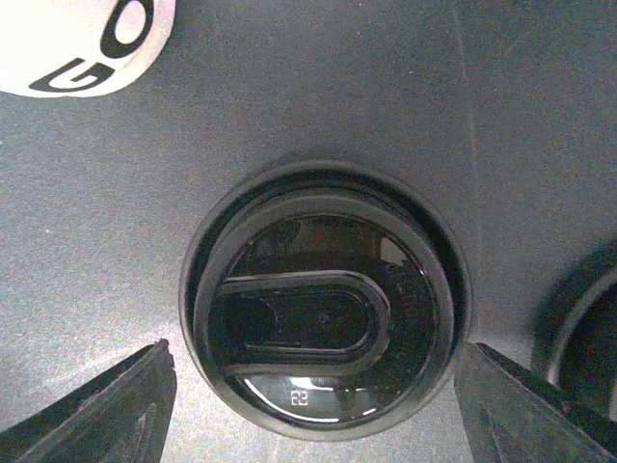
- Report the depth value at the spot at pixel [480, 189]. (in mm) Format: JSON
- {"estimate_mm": 115}
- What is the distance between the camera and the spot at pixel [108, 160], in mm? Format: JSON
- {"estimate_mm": 120}
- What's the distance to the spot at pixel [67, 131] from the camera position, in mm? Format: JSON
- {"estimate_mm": 119}
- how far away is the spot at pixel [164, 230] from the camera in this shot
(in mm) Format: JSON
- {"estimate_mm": 122}
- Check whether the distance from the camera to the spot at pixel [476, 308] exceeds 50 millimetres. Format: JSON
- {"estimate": true}
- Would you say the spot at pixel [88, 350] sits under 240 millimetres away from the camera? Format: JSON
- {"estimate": true}
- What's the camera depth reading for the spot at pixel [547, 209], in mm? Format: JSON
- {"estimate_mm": 115}
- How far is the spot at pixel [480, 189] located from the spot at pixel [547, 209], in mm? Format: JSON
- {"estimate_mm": 22}
